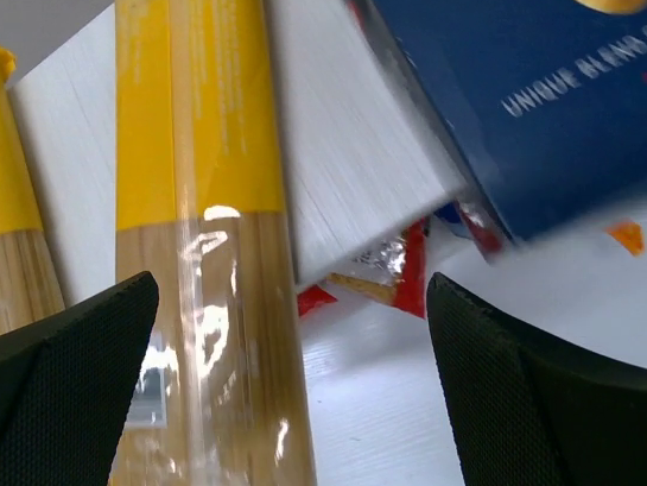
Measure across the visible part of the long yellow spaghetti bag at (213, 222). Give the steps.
Real size ≈ 8.0 cm
Edge pixels: (116, 222), (286, 222)
Size in pixels = 286 - 116 = 170 px
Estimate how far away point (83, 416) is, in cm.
10.1
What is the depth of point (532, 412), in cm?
7.7
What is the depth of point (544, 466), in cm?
7.3
